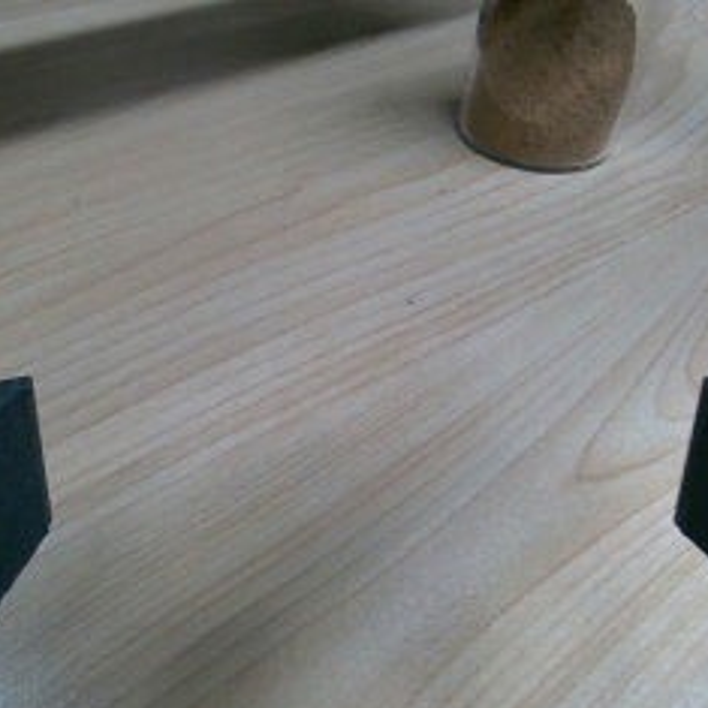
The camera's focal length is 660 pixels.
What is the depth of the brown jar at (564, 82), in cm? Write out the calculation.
Real size ≈ 4.9 cm
Edge pixels: (470, 63), (623, 95)
Size in the image = √((623 − 470)² + (95 − 63)²) = 156 px
Depth = focal length × real size ÷ size in the image = 660 × 4.9 ÷ 156 = 20.7 cm
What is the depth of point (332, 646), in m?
0.117
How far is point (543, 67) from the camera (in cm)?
20.1
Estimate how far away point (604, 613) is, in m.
0.122
